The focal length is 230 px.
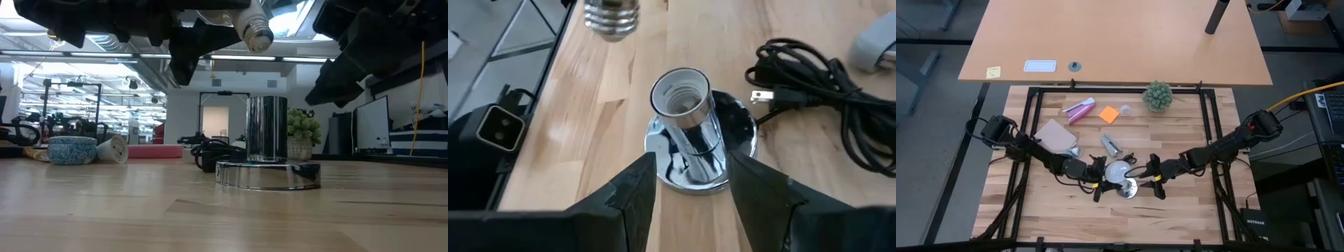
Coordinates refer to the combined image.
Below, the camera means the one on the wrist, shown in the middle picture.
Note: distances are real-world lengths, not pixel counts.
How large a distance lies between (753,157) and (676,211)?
0.075 meters

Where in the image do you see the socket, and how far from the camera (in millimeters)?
(682, 98), 134 millimeters

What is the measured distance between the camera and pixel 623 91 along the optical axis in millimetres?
266

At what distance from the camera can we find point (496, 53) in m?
1.810

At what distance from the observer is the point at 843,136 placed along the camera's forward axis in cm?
15.9

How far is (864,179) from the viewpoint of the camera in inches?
6.21

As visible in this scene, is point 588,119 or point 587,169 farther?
point 588,119

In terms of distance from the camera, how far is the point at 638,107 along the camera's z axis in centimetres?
24.8

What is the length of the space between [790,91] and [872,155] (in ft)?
0.227

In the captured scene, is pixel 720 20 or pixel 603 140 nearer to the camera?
pixel 603 140

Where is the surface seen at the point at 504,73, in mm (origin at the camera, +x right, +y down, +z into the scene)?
(-1208, -377, 1628)

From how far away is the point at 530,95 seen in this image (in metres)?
0.305

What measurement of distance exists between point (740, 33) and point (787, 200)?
23.6 cm

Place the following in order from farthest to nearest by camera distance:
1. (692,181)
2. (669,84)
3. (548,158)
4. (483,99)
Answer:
(483,99) > (548,158) > (692,181) > (669,84)

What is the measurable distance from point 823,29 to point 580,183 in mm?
290

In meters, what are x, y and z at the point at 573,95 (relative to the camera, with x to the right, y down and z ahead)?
(-0.125, -0.039, 0.288)

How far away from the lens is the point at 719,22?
275mm

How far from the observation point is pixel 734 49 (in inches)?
9.78
